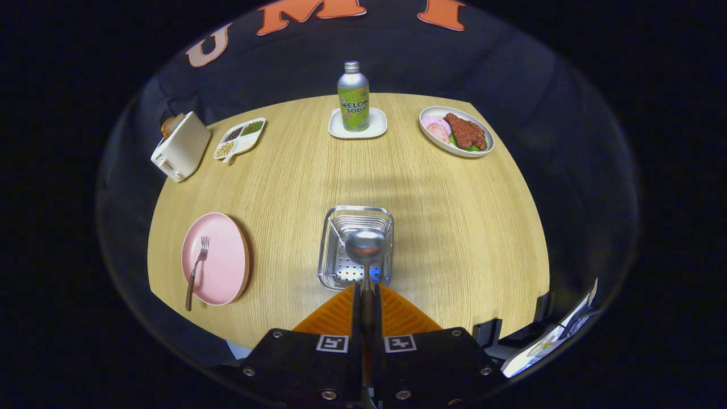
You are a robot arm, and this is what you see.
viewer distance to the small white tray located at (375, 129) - 39.1 cm
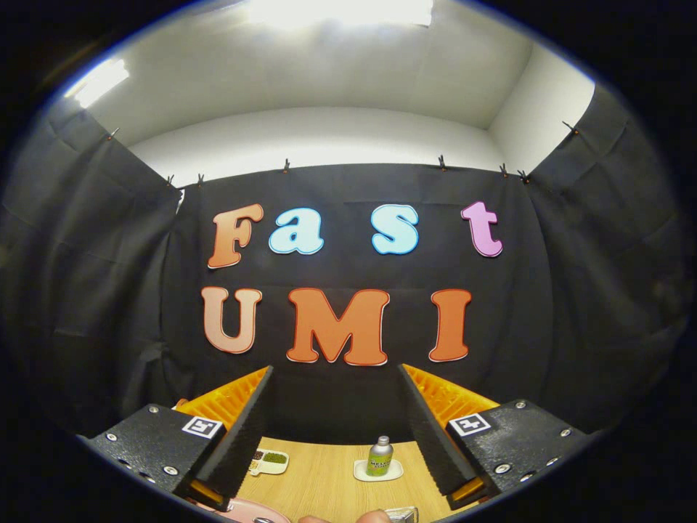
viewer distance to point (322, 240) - 89.6 cm
